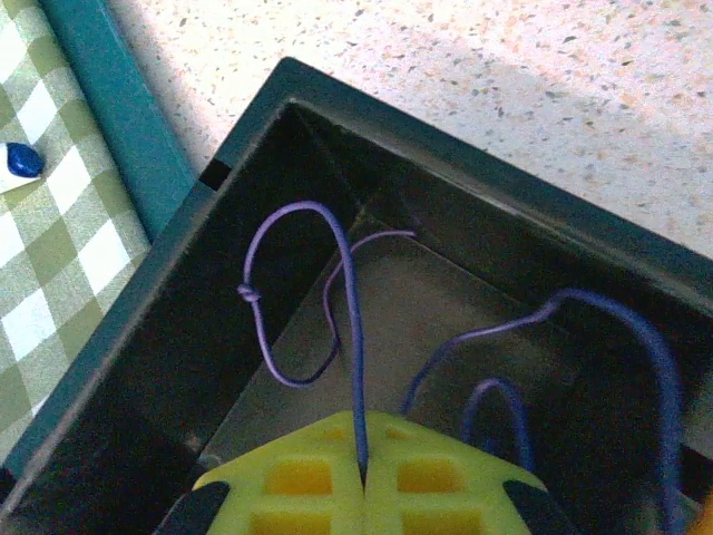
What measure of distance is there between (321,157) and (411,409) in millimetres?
92

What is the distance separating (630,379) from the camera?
10.6cm

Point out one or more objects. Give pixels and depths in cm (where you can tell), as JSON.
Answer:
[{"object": "black bin", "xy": [468, 155], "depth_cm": 9.2}, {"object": "thin blue cable", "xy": [248, 293]}]

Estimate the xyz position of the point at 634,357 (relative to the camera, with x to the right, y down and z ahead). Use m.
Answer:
(0.071, 0.022, 0.111)

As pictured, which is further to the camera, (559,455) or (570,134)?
(570,134)

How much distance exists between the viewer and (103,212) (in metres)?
0.194

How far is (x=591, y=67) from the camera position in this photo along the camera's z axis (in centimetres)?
16.8

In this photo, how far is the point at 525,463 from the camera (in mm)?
140

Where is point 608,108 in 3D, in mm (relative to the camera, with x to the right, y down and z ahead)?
(95, -62, 164)

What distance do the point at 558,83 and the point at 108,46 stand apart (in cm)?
22.0

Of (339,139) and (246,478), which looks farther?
(339,139)

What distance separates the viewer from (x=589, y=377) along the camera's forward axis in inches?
5.37

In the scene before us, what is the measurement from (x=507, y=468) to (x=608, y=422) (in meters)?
0.054

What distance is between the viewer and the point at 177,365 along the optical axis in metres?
0.125

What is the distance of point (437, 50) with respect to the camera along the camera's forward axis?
18.6 centimetres

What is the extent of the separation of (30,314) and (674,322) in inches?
9.53

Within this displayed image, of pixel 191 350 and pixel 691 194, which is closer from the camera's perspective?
pixel 191 350

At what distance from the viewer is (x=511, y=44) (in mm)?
178
